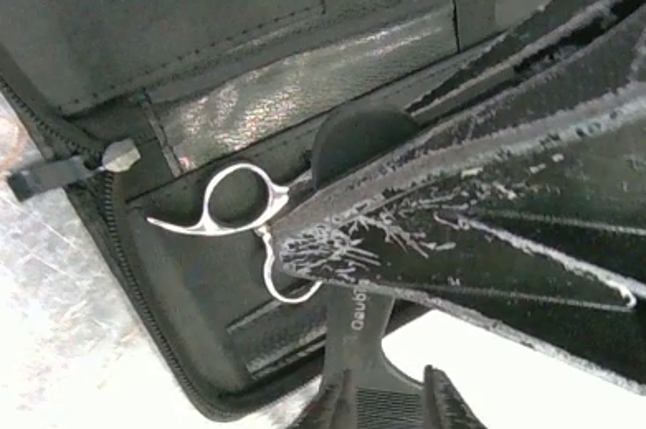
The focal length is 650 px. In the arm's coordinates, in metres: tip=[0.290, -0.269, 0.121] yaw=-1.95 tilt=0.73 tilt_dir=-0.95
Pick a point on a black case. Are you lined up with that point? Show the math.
Black case: at (199, 33)
Spot straight below the gripper: (370, 368)
Offset right in the picture ~ -0.020 m
Offset up in the picture ~ 0.083 m
Picture right, in the arm's axes = (cos(yaw), sin(yaw)) = (cos(-1.95), sin(-1.95)) = (-0.370, -0.929)
Picture up, in the arm's axes = (-sin(yaw), cos(yaw)) = (0.929, -0.370)
Move = offset right * picture right + offset up * picture up = -0.020 * (-0.370, -0.929) + 0.083 * (0.929, -0.370) = (0.085, -0.012) m
Target = tip + move = (0.290, -0.269) + (0.085, -0.012) = (0.375, -0.281) m
Distance to move = sqrt(0.085**2 + (-0.012)**2) = 0.086 m
Lined up (within 0.02 m)? 0.086 >= 0.02, so no
